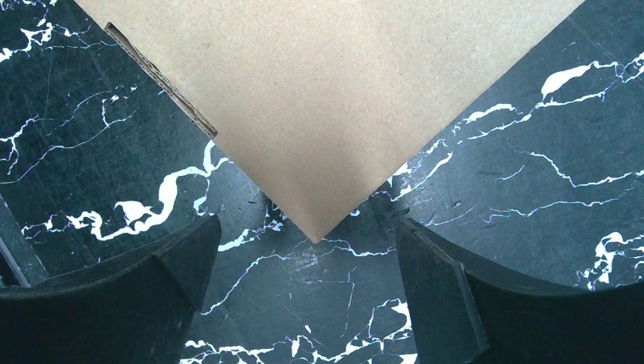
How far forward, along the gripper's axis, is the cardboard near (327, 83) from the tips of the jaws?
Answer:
Around 1.1 inches.
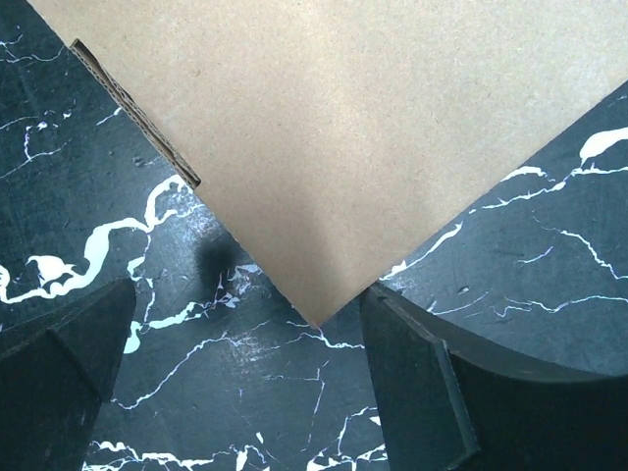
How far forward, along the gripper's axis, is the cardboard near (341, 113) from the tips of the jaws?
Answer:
Around 1.1 inches.
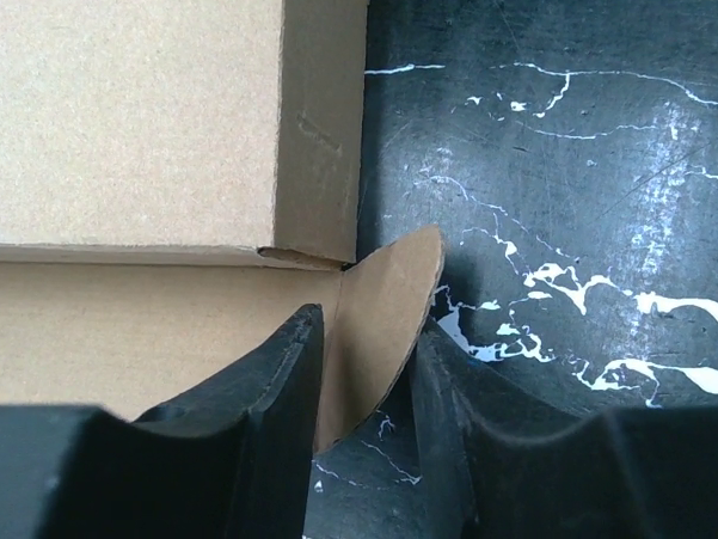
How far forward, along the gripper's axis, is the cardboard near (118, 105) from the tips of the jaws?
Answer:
Around 0.9 inches.
